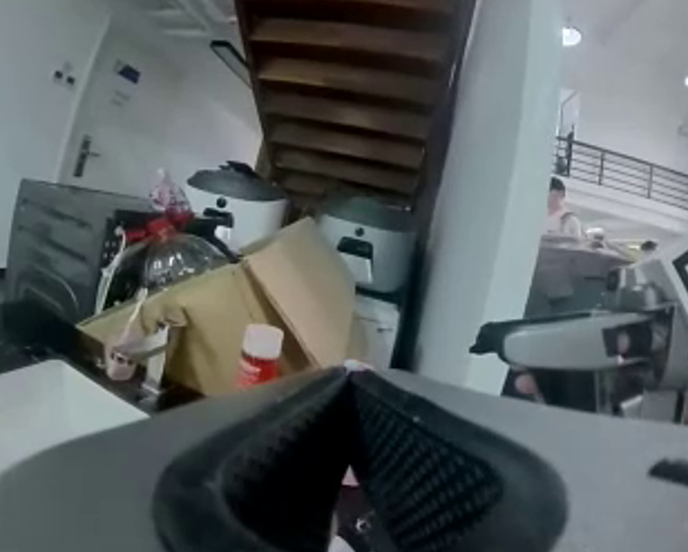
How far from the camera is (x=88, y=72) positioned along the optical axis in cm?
197.1

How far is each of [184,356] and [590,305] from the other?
95.8cm

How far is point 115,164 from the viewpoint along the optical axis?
2.646 m

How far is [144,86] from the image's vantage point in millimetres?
2610

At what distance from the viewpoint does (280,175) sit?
2.963 meters

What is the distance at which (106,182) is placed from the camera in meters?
2.622

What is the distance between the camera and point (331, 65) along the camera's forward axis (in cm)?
187.3

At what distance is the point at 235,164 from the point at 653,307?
179.9 cm

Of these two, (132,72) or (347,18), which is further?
(132,72)

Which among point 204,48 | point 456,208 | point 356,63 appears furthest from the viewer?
point 204,48

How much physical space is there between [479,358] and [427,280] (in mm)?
1343

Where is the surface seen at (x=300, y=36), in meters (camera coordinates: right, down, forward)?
(-0.268, -1.398, 1.661)

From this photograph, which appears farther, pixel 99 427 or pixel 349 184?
pixel 349 184

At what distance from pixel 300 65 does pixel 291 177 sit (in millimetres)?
1175

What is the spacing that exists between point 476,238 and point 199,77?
12.484ft

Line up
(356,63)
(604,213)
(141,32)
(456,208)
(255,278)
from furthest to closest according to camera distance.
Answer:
1. (604,213)
2. (141,32)
3. (356,63)
4. (456,208)
5. (255,278)

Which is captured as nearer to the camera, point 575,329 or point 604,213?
point 575,329

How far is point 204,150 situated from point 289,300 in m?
4.006

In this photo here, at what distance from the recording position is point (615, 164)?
5685 millimetres

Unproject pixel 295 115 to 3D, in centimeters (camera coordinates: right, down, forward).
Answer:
(-35.6, -115.5, 223.5)

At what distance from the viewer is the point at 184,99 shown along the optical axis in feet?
10.541

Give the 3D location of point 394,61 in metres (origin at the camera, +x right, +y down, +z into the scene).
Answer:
(0.302, -1.264, 1.724)

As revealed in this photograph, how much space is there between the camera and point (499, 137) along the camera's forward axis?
89.7 cm
